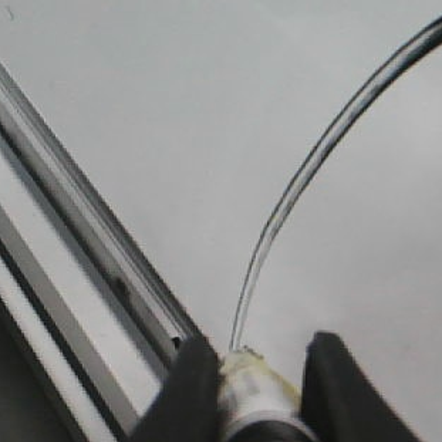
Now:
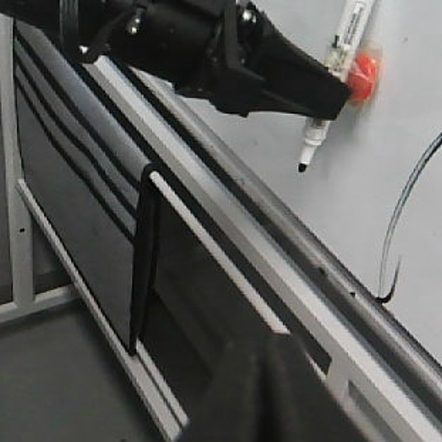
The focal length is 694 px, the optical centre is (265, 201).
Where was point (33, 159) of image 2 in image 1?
out of view
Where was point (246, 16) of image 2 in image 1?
out of view
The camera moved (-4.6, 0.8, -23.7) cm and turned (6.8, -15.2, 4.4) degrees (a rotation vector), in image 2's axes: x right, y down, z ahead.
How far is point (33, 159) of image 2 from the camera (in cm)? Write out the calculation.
Same point in image 1: out of view, so can't triangulate
Depth ≈ 101.6 cm
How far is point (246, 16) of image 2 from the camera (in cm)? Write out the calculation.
Same point in image 1: out of view, so can't triangulate
Depth ≈ 34.8 cm
